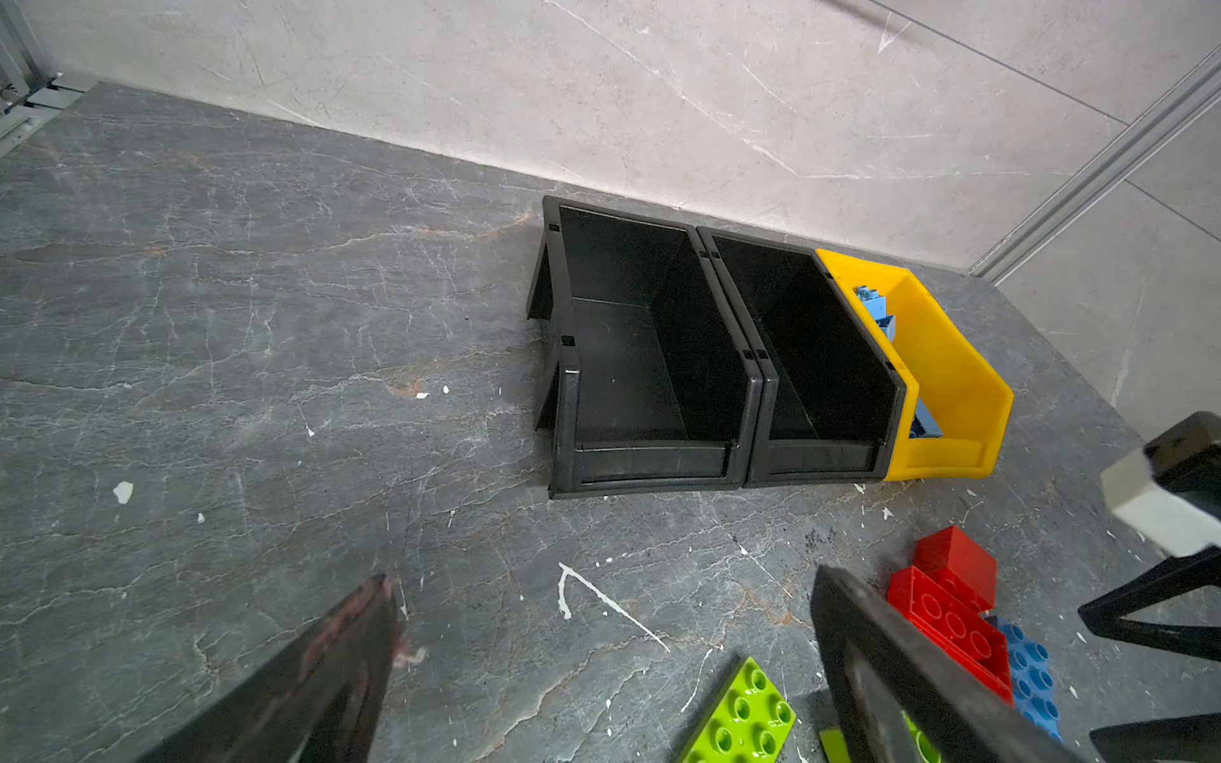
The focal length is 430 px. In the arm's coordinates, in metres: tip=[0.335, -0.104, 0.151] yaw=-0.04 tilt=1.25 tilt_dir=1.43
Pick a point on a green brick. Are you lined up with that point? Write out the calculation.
Green brick: pixel (748, 721)
Spot straight below the gripper: (519, 708)
Offset right in the image ≈ 0.109 m
Offset up in the image ≈ -0.004 m
Image right, in the arm's axes = (cos(yaw), sin(yaw)) = (cos(-0.04), sin(-0.04)) = (0.999, -0.040)
Image up, in the arm's axes = (-sin(yaw), cos(yaw)) = (0.040, 0.999)
Move = offset right × image right + offset up × image up = 0.109 × (0.999, -0.040) + (-0.004) × (0.040, 0.999) = (0.109, -0.008) m
Goal = tip + move = (0.335, -0.104) + (0.109, -0.008) = (0.444, -0.112) m
Length of the move = √(0.109² + (-0.008)²) = 0.109 m
Lined up (within 0.02 m)? 0.109 ≥ 0.02, so no
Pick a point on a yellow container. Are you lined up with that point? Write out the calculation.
Yellow container: pixel (947, 374)
Spot straight below the gripper: (519, 708)
Offset right in the image ≈ 0.333 m
Offset up in the image ≈ 0.218 m
Image right, in the arm's axes = (cos(yaw), sin(yaw)) = (cos(-0.04), sin(-0.04)) = (0.999, -0.040)
Image up, in the arm's axes = (-sin(yaw), cos(yaw)) = (0.040, 0.999)
Move = offset right × image right + offset up × image up = 0.333 × (0.999, -0.040) + 0.218 × (0.040, 0.999) = (0.341, 0.204) m
Goal = tip + move = (0.335, -0.104) + (0.341, 0.204) = (0.676, 0.100) m
Length of the move = √(0.341² + 0.204²) = 0.397 m
Lined up (within 0.02 m)? 0.397 ≥ 0.02, so no
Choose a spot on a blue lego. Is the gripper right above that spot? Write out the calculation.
Blue lego: pixel (1027, 653)
Spot straight below the gripper: (519, 708)
Offset right in the image ≈ 0.314 m
Offset up in the image ≈ 0.033 m
Image right, in the arm's axes = (cos(yaw), sin(yaw)) = (cos(-0.04), sin(-0.04)) = (0.999, -0.040)
Image up, in the arm's axes = (-sin(yaw), cos(yaw)) = (0.040, 0.999)
Move = offset right × image right + offset up × image up = 0.314 × (0.999, -0.040) + 0.033 × (0.040, 0.999) = (0.315, 0.020) m
Goal = tip + move = (0.335, -0.104) + (0.315, 0.020) = (0.650, -0.084) m
Length of the move = √(0.315² + 0.020²) = 0.316 m
Lined up (within 0.02 m)? 0.316 ≥ 0.02, so no
